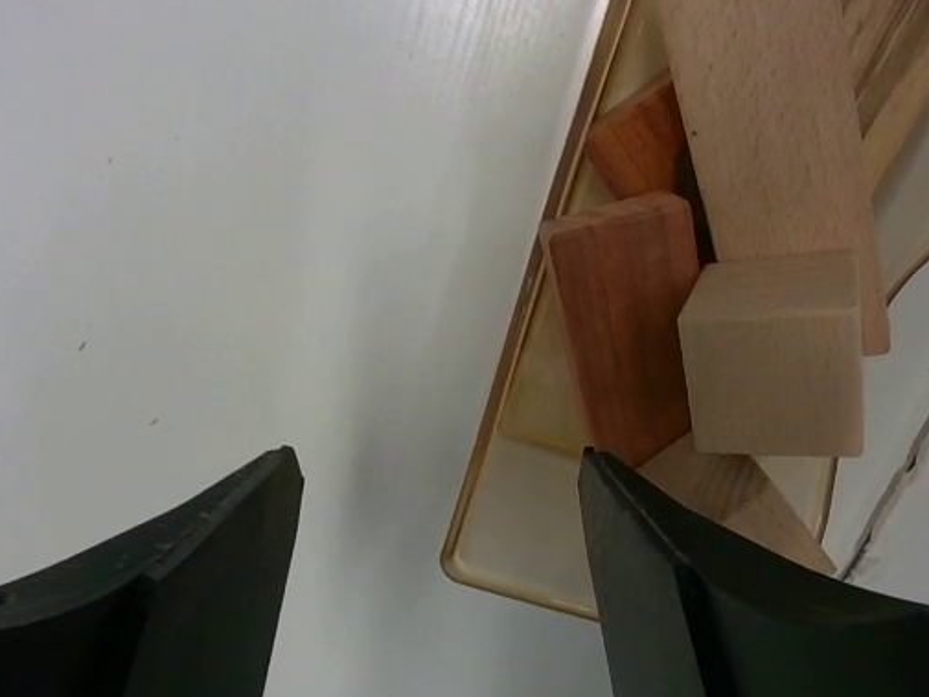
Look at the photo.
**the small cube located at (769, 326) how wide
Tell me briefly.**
About 2.9 centimeters.

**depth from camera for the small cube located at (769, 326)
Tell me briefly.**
That's 12.1 centimeters.

